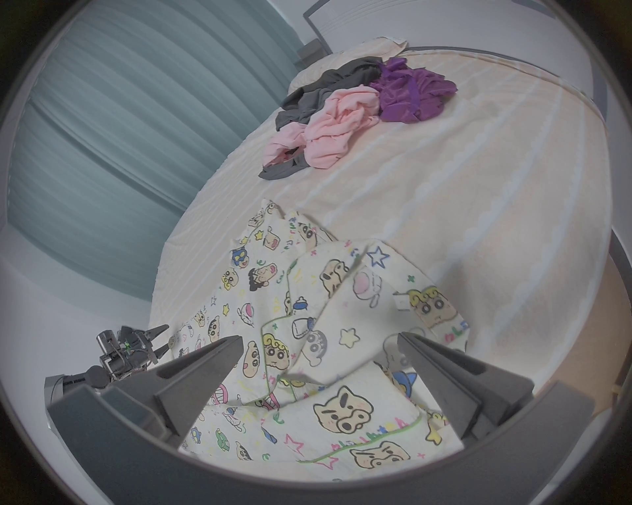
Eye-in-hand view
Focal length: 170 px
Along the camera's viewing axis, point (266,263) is 0.28 metres out.
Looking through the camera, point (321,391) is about 0.13 metres away.
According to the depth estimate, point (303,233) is 0.24 metres from the camera.
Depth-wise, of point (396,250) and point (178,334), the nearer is point (396,250).
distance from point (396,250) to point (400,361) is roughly 0.11 metres
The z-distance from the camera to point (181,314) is 0.43 metres.
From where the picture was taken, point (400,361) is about 0.13 metres away.
